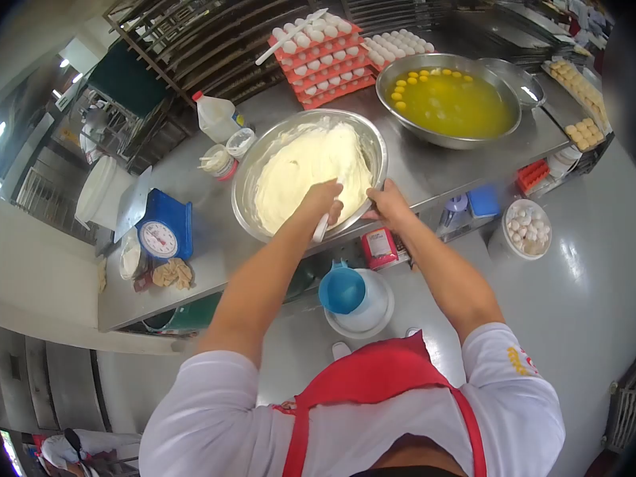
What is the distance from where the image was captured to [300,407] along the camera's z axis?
0.696 feet

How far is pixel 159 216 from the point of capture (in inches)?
28.65

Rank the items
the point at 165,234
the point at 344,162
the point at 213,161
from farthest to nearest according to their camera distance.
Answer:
1. the point at 213,161
2. the point at 165,234
3. the point at 344,162

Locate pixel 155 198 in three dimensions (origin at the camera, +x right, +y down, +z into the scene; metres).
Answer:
(-0.576, -0.145, 0.720)

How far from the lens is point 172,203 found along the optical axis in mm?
807

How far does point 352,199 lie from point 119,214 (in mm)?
833

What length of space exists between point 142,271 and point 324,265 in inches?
36.37

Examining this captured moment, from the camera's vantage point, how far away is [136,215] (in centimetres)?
62.3

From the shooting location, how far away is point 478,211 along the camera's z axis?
3.624 feet

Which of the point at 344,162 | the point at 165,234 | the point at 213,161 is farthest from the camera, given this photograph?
the point at 213,161

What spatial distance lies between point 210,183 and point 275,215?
0.433 meters

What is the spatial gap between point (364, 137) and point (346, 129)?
5.6 cm

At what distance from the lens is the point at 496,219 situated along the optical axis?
1106 millimetres

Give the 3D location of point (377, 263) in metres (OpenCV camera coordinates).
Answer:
(0.302, 0.125, 1.208)

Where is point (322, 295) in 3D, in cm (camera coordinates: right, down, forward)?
(1.8, 20.3, 85.2)

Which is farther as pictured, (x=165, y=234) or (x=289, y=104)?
(x=289, y=104)

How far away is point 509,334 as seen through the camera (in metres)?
0.225

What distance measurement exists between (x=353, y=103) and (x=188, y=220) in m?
0.776

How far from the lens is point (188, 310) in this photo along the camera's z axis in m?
0.916

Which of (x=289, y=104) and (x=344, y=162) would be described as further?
(x=289, y=104)

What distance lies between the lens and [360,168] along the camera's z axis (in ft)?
1.956

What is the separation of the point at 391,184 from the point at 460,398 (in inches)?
15.54
